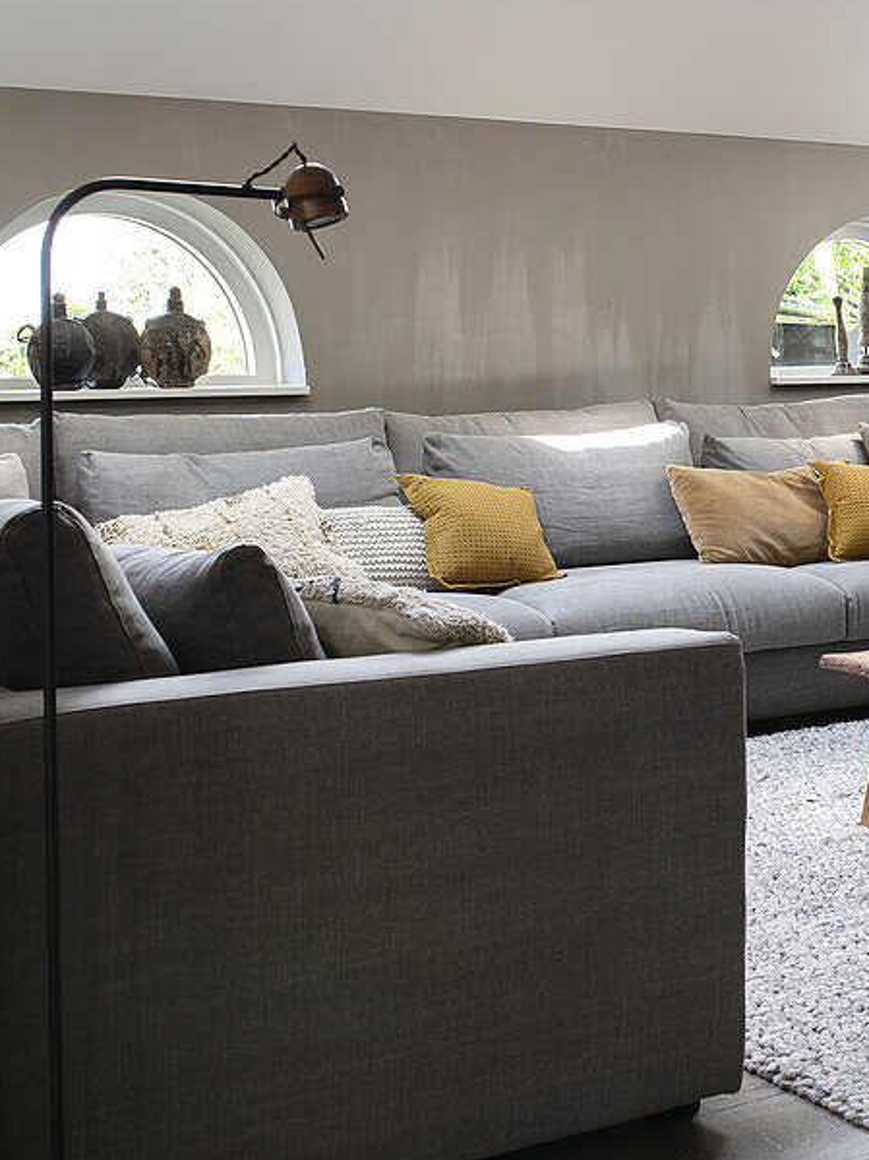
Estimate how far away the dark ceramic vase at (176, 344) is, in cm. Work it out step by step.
Endpoints: (176, 286), (176, 389)
Physical span ≈ 29.9 cm
Span in the image = 389 − 286 = 103 px
Focal length ≈ 1710 px
Depth = focal length × physical span ÷ span in the image = 1710 × 29.9 ÷ 103 = 496.4 cm
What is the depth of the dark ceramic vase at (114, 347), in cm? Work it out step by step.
Endpoints: (103, 293), (111, 389)
Physical span ≈ 27.4 cm
Span in the image = √((111 − 103)² + (389 − 293)²) = 96 px
Depth = focal length × physical span ÷ span in the image = 1710 × 27.4 ÷ 96 = 488.1 cm
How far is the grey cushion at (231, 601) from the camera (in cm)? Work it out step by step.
Endpoints: (116, 547), (322, 659)
Physical span ≈ 29.1 cm
Span in the image = √((322 − 116)² + (659 − 547)²) = 234 px
Depth = focal length × physical span ÷ span in the image = 1710 × 29.1 ÷ 234 = 212.7 cm
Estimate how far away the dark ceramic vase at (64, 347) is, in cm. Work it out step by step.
Endpoints: (24, 326), (76, 390)
Physical span ≈ 22.8 cm
Span in the image = √((76 − 24)² + (390 − 326)²) = 82 px
Depth = focal length × physical span ÷ span in the image = 1710 × 22.8 ÷ 82 = 475.5 cm
